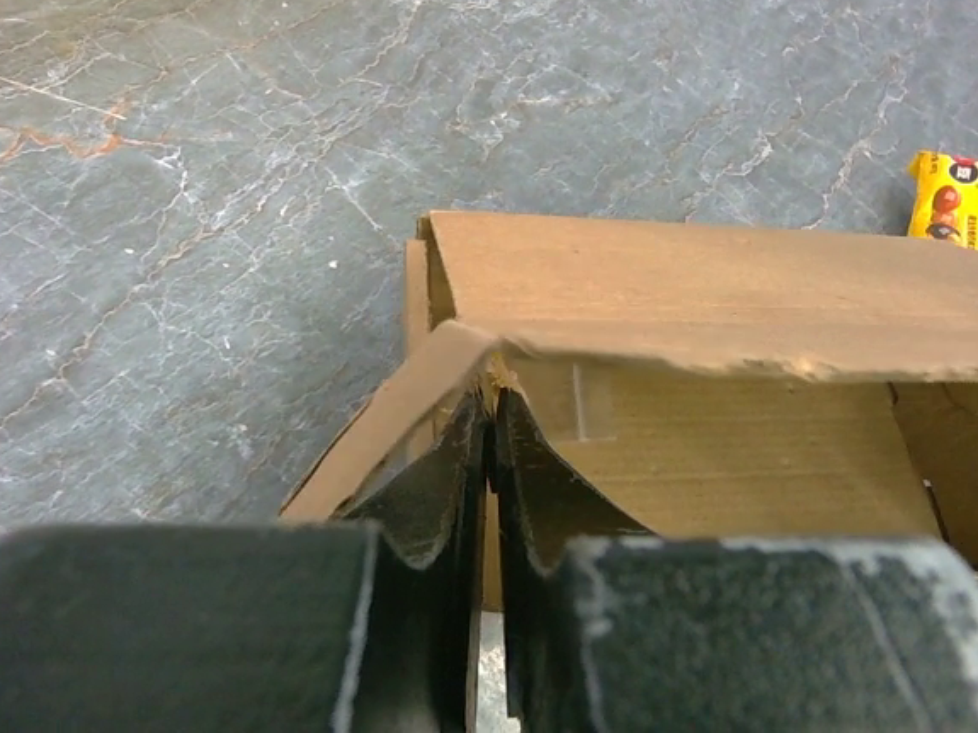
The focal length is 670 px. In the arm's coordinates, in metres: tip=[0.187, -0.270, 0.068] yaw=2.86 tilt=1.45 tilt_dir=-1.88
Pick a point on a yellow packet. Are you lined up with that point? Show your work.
Yellow packet: at (973, 206)
Where the gripper would land, going straight down: (442, 497)
Offset right in the image ≈ 0.233 m
Offset up in the image ≈ 0.143 m
Image right, in the arm's axes = (cos(yaw), sin(yaw)) = (cos(2.86), sin(2.86)) = (-0.961, 0.278)
Image up, in the arm's axes = (-sin(yaw), cos(yaw)) = (-0.278, -0.961)
Move = offset right · image right + offset up · image up = 0.233 · (-0.961, 0.278) + 0.143 · (-0.278, -0.961) = (-0.264, -0.073) m
Target = tip + move = (0.187, -0.270) + (-0.264, -0.073) = (-0.077, -0.343) m
Distance to move = √((-0.264)² + (-0.073)²) = 0.274 m
Lined up (within 0.02 m)? 0.274 ≥ 0.02, so no
